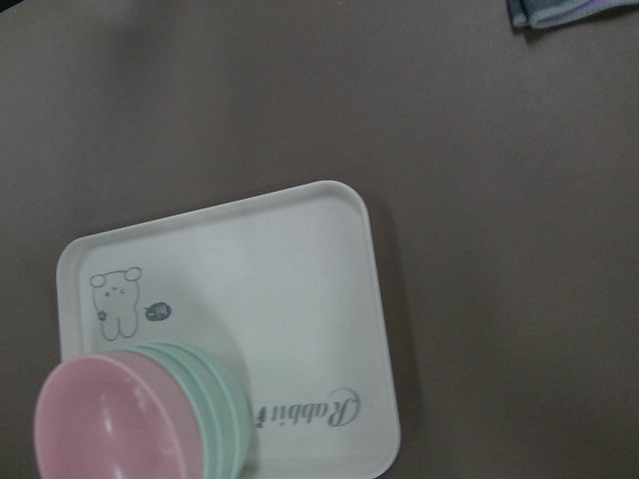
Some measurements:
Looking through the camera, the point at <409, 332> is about 0.337 metres away.
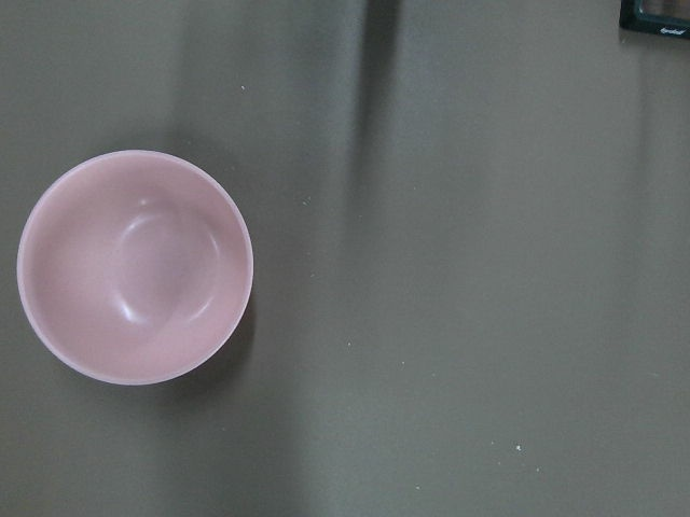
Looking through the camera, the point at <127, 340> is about 0.324 metres away.
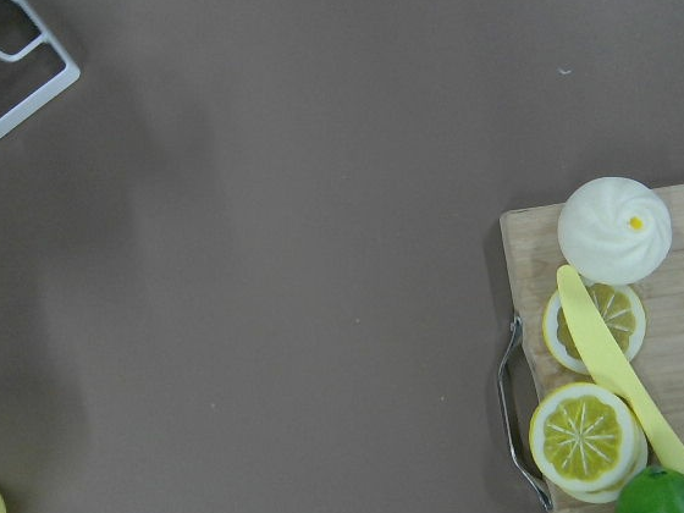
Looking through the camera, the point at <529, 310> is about 0.329 metres away.
